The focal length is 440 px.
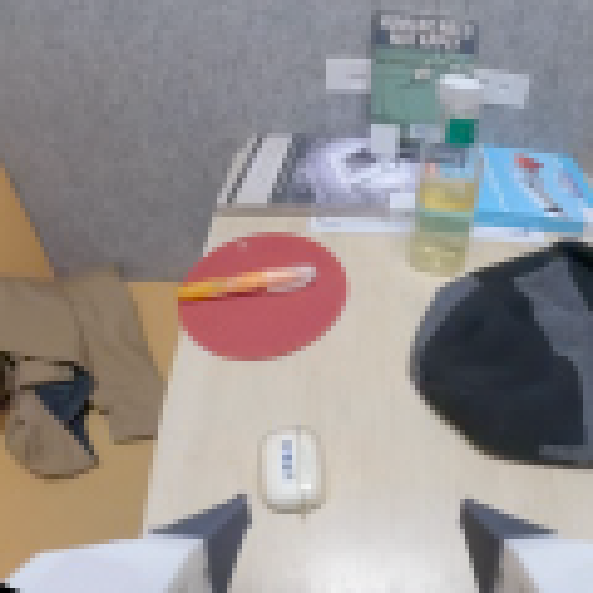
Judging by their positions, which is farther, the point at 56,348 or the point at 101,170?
the point at 101,170

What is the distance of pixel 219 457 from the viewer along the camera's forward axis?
0.316 meters

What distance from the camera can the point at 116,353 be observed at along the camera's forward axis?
0.707m

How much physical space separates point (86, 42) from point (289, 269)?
1.733 feet

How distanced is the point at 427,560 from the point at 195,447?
0.639 feet

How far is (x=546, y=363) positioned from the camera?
30.5 cm

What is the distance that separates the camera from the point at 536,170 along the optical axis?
53.5 centimetres

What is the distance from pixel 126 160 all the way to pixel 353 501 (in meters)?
0.673

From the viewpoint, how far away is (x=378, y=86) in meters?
0.517

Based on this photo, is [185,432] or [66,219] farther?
[66,219]

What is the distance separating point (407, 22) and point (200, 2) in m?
0.289

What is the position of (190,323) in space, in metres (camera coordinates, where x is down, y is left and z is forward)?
(0.026, 0.105, 0.416)

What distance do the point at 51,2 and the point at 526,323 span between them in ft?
2.670

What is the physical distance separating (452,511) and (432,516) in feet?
0.049

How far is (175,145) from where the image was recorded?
0.675 metres

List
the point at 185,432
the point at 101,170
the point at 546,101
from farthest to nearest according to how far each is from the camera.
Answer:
the point at 101,170
the point at 546,101
the point at 185,432

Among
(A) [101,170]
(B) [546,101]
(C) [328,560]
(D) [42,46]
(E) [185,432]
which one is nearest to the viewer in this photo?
(C) [328,560]

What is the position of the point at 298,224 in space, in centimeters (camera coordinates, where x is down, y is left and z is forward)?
(-8.6, -0.2, 51.3)

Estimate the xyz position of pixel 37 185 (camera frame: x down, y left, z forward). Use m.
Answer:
(-0.233, 0.554, 0.768)

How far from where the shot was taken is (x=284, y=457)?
0.938ft

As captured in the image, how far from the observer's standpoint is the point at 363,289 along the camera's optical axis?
0.430 meters

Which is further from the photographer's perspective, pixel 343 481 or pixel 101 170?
pixel 101 170

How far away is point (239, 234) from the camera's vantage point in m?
0.510
